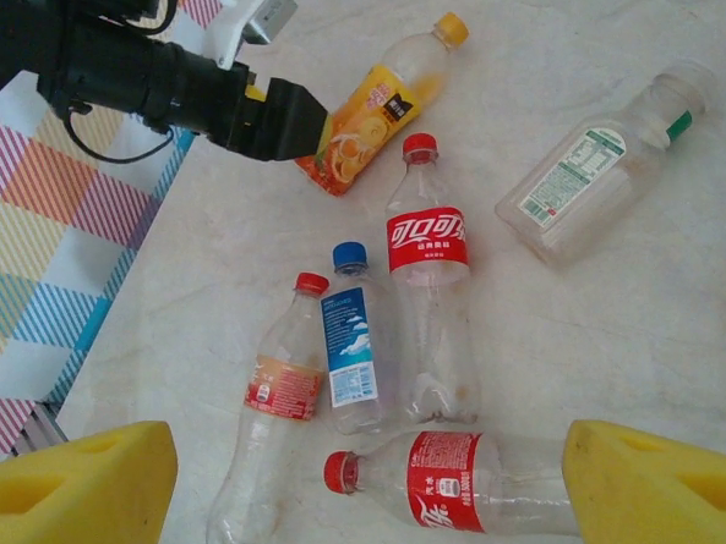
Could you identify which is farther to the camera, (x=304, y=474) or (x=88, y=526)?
(x=304, y=474)

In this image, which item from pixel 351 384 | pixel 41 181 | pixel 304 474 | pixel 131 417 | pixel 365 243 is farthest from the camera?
pixel 41 181

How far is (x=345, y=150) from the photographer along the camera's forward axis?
45.5 cm

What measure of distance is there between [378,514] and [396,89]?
0.365 m

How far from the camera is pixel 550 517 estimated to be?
28.7cm

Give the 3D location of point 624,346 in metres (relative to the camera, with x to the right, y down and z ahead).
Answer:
(0.179, 0.051, 0.327)

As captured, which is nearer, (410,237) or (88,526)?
(88,526)

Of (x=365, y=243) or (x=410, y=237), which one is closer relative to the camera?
(x=410, y=237)

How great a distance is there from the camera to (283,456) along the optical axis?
415mm

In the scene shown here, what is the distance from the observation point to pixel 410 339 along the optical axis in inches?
14.32

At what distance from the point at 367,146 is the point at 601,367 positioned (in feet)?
0.910

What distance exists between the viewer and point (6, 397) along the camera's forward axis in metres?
0.675

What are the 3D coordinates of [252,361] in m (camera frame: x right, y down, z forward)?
(-0.115, 0.093, 0.504)

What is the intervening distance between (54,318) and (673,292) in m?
0.753

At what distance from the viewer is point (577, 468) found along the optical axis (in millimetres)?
89

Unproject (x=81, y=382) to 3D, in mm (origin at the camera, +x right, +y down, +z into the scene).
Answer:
(-391, 153, 663)

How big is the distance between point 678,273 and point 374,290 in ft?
0.716

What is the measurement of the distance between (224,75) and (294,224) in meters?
0.198

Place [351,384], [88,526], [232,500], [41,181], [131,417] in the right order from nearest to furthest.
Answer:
[88,526] → [351,384] → [232,500] → [131,417] → [41,181]

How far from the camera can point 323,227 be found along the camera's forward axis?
50.8 centimetres

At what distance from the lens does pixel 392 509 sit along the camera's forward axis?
33.7cm

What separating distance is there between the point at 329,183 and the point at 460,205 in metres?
0.130

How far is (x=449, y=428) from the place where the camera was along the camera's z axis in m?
0.367
